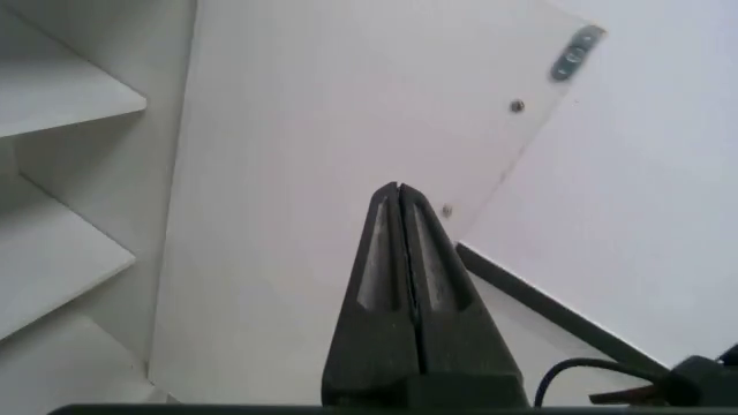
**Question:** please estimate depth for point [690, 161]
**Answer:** That's 16 inches.

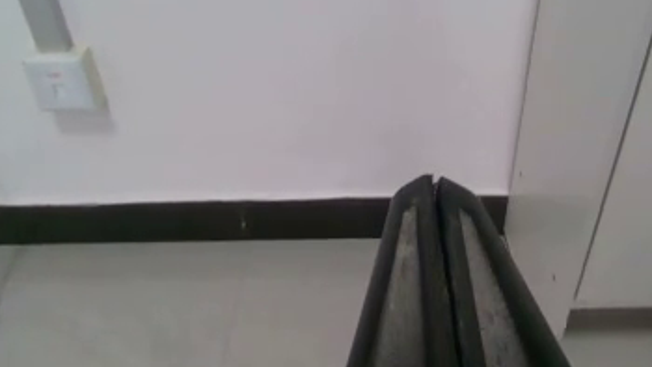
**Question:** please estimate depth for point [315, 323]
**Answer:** That's 27 inches.

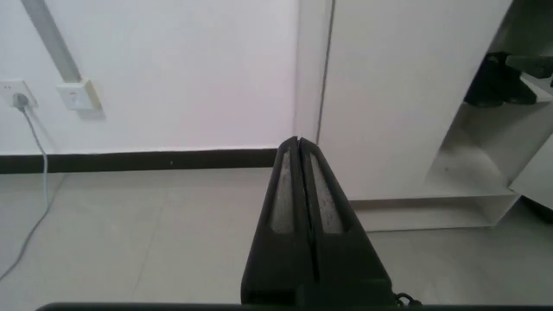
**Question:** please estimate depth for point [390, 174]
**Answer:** That's 21 inches.

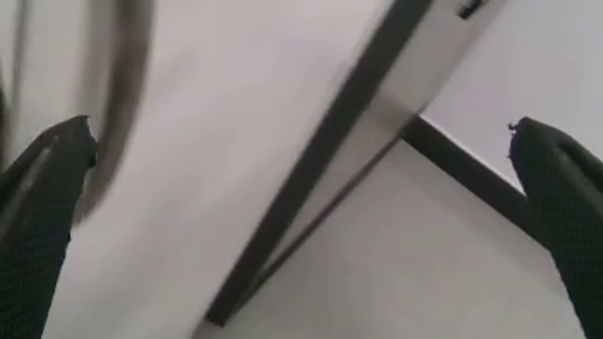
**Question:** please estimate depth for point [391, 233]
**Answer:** That's 41 inches.

